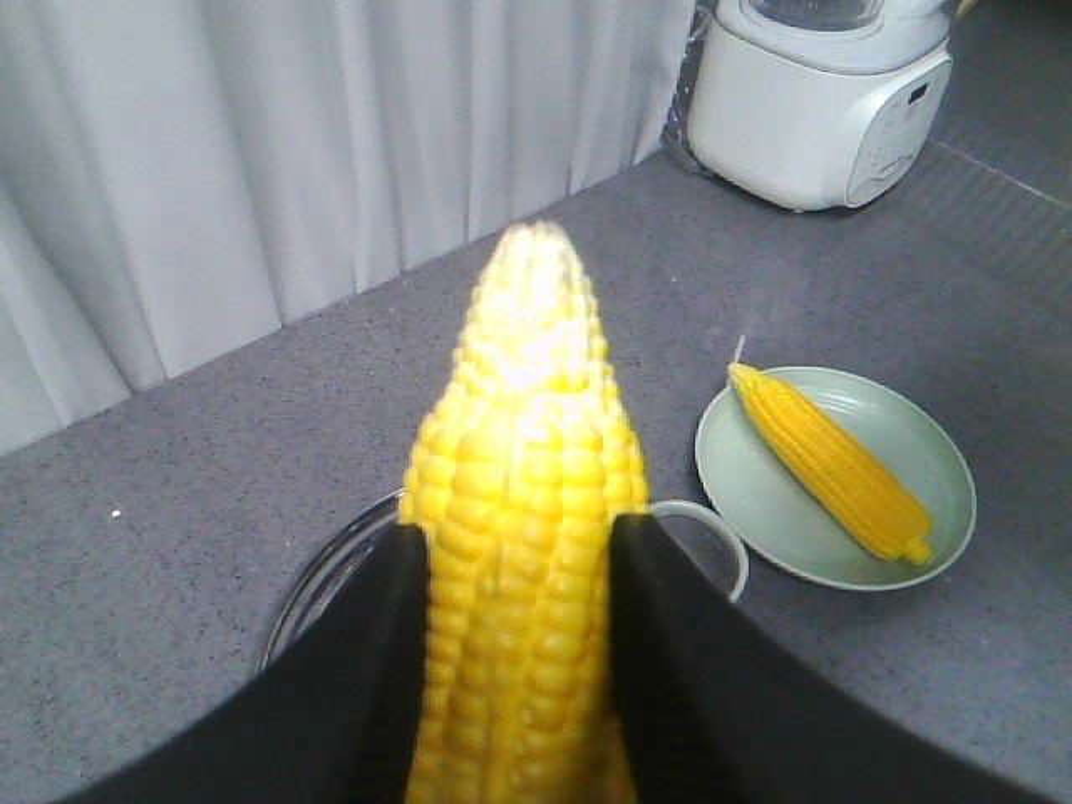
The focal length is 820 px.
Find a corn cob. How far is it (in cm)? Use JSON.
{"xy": [834, 468], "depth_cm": 57.9}
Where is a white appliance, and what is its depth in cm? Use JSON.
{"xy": [816, 96], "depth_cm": 74.1}
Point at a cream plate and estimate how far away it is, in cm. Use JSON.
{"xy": [761, 501], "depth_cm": 60.4}
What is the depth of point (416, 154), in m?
0.735
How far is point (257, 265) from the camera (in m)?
0.665
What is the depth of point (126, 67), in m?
0.509
